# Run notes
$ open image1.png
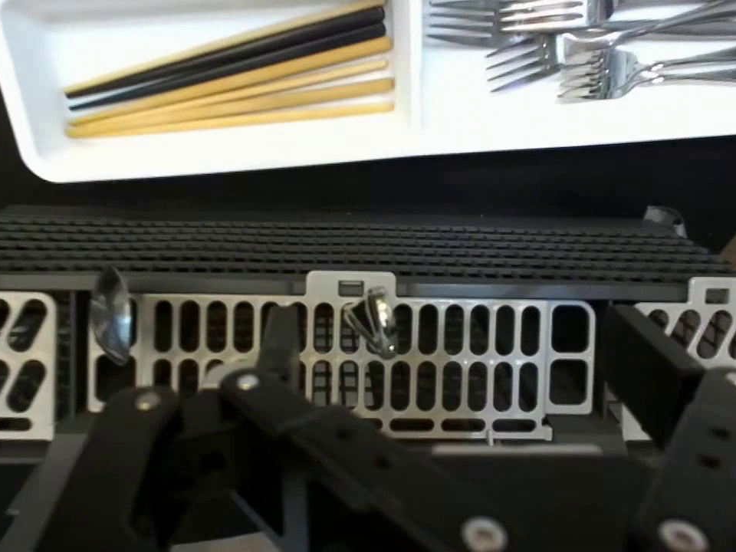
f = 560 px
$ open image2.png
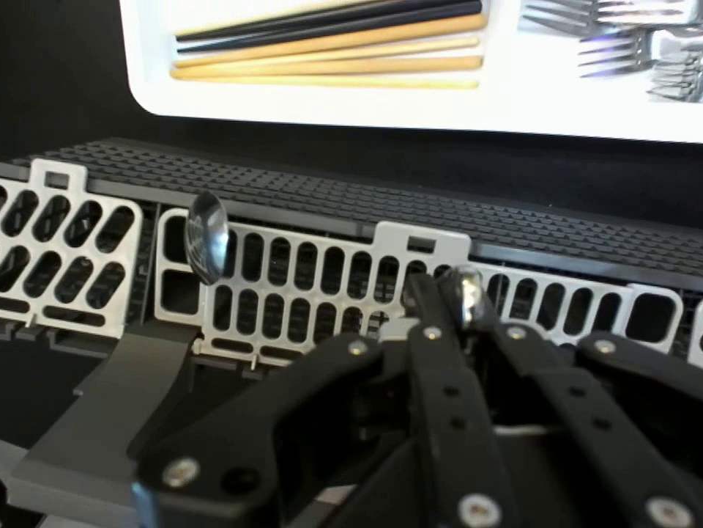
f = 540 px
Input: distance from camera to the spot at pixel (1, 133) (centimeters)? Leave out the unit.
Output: 38.9
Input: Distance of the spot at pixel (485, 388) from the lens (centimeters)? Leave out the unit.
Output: 13.6
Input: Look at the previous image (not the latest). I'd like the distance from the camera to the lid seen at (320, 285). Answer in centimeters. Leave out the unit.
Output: 25.9
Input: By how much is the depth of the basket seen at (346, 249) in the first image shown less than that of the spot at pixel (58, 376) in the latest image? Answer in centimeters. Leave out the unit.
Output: 14.5
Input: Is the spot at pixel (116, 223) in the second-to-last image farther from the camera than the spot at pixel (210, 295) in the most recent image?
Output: Yes.
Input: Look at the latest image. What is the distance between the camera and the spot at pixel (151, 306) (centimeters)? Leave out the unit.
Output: 27.0
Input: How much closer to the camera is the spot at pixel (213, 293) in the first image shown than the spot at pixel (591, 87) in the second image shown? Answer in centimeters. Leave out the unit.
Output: 7.3
